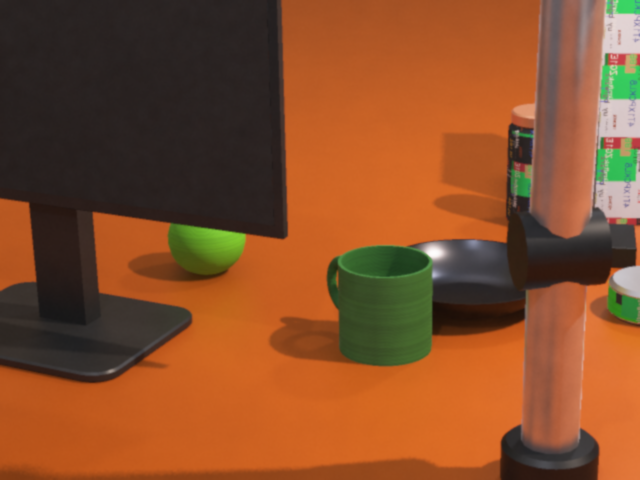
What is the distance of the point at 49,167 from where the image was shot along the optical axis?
49.32 inches

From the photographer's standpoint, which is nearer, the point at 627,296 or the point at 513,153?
the point at 627,296

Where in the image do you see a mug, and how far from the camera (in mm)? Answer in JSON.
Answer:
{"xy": [383, 304], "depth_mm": 1210}

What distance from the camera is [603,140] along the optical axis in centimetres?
155.2

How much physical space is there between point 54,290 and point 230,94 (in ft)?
0.985

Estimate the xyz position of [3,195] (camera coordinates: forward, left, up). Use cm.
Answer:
(128.8, 30.1, 4.2)

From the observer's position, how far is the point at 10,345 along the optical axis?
49.84 inches

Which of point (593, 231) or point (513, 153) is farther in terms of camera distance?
point (513, 153)

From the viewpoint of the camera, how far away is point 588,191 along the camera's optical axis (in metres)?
0.936

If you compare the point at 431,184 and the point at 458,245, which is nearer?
the point at 458,245

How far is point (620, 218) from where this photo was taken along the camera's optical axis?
5.188ft

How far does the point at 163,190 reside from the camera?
47.43 inches

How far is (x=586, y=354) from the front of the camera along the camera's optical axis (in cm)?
124.7

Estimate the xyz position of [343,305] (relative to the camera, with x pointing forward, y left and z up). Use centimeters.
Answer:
(123.7, -2.1, -6.0)

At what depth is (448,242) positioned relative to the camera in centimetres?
144.1

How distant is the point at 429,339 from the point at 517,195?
36.8cm

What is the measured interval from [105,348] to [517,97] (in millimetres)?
1113

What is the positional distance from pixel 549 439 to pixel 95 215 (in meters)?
0.814
